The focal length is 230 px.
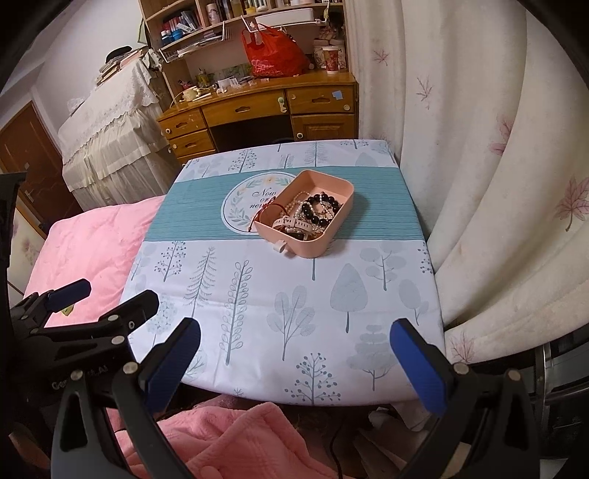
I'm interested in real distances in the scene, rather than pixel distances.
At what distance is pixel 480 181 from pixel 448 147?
0.130 metres

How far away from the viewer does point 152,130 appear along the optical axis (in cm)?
111.4

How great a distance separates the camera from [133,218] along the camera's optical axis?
0.777 m

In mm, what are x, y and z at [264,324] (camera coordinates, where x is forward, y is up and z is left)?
(345, -111, 49)

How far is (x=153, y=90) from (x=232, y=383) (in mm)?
1678

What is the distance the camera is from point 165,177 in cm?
134.0

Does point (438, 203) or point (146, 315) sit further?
point (438, 203)

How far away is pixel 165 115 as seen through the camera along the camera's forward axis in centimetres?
102.1

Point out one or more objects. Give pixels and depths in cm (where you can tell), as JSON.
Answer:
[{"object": "black bead bracelet", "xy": [323, 207]}, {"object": "white watch strap", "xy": [291, 223], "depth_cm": 37.6}, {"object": "pink tray", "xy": [343, 200]}, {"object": "red cord", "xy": [271, 210]}, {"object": "small table", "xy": [258, 295], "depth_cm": 37.4}]

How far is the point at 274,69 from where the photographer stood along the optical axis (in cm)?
91.8

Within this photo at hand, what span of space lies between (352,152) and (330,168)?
9.8 centimetres

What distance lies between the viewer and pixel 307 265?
39.2cm

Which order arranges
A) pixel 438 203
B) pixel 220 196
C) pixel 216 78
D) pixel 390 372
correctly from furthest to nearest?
pixel 216 78, pixel 220 196, pixel 438 203, pixel 390 372

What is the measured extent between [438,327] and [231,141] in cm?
152.2

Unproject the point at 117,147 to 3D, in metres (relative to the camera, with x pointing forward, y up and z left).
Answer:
(1.073, 0.744, 1.247)

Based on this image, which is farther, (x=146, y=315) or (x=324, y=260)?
(x=324, y=260)

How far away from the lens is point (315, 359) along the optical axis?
11.93 inches

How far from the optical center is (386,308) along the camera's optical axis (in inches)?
12.90
